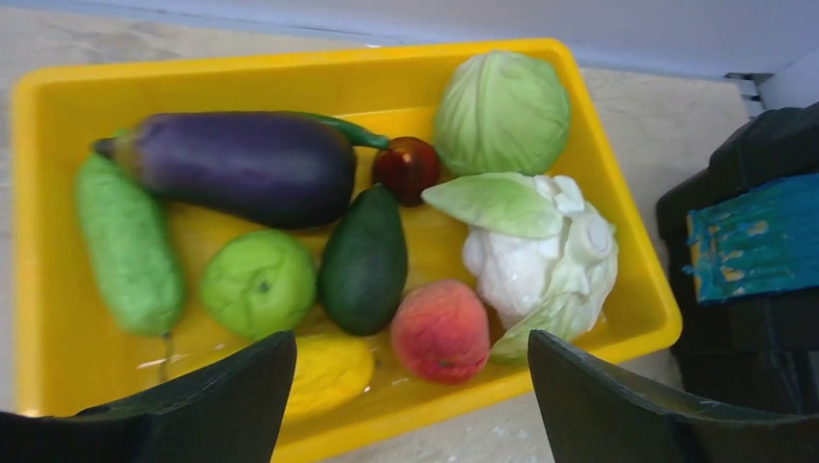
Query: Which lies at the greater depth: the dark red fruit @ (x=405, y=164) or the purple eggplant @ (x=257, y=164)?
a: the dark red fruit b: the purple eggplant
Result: a
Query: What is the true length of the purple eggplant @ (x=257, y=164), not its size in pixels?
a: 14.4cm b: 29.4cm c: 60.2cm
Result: a
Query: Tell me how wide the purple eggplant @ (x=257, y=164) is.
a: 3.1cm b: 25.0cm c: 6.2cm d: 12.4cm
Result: c
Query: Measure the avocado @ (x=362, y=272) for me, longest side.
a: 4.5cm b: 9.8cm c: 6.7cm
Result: b
